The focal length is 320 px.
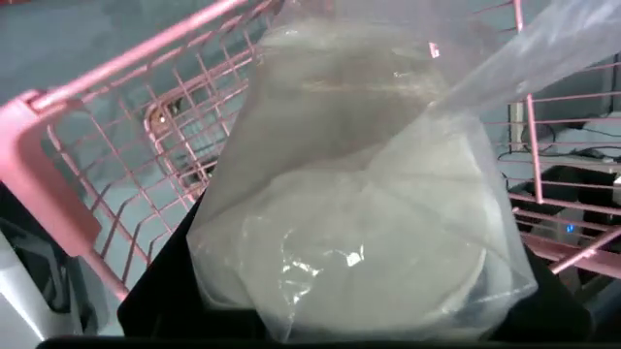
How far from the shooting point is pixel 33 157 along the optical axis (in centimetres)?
16.4

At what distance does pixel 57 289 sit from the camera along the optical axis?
0.629m

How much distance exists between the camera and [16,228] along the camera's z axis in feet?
1.946

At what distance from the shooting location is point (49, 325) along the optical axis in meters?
0.630

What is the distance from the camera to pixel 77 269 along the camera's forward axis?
2.617 ft

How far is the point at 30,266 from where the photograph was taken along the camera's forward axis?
1.980 feet

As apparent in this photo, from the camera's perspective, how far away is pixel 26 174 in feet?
0.515

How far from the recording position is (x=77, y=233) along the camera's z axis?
0.172m
